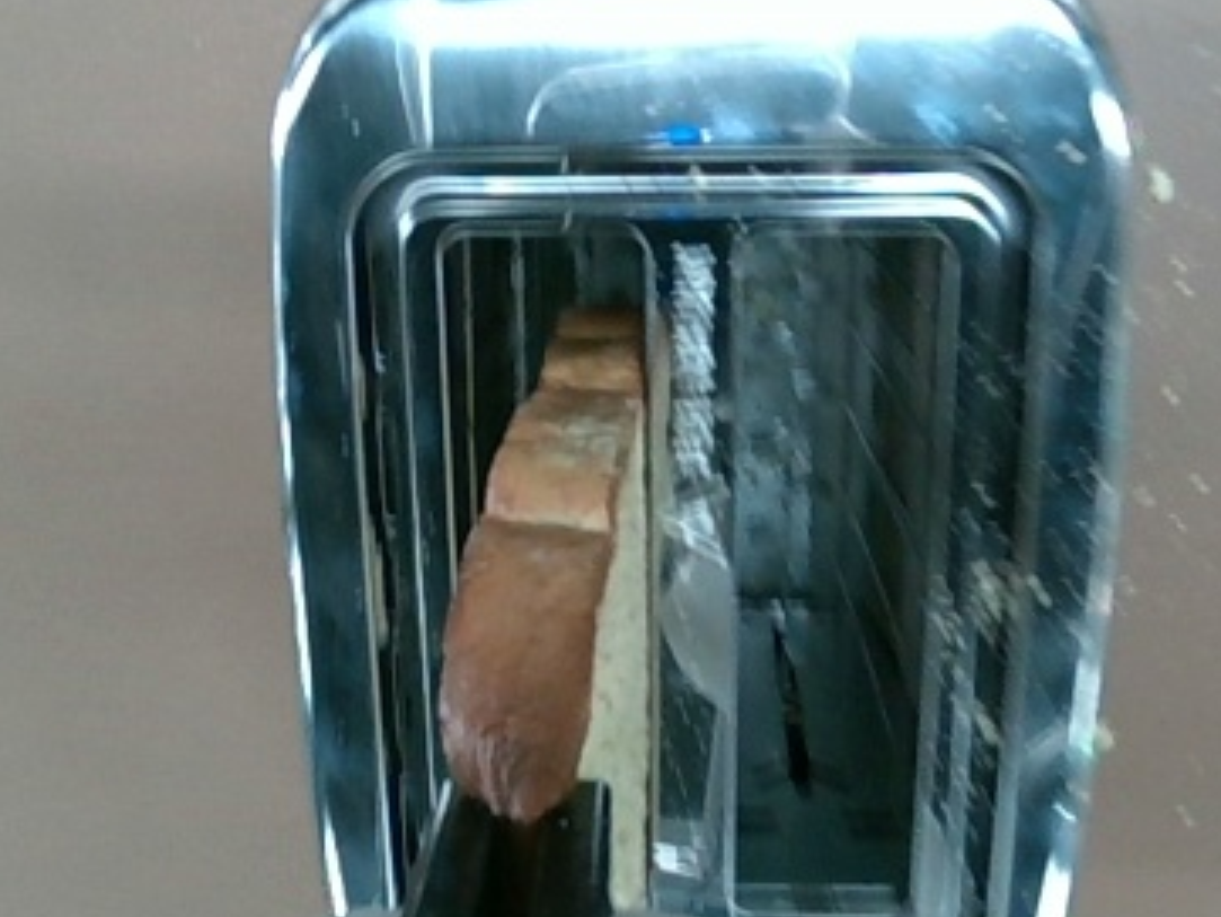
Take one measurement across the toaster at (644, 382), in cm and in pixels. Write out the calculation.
Physical span ≈ 14.8 cm
Opposite edges: (277, 361), (1122, 411)
Span in the image = √((1122 - 277)² + (411 - 361)²) = 846 px
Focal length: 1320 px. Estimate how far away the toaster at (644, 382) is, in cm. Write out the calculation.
Distance = focal length × physical span / span in the image = 1320 × 14.8 / 846 = 23.1 cm
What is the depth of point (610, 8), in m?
0.211
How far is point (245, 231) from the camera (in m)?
0.409
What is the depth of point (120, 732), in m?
0.456
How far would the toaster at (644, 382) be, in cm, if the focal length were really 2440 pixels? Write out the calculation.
Distance = focal length × physical span / span in the image = 2440 × 14.8 / 846 = 42.7 cm
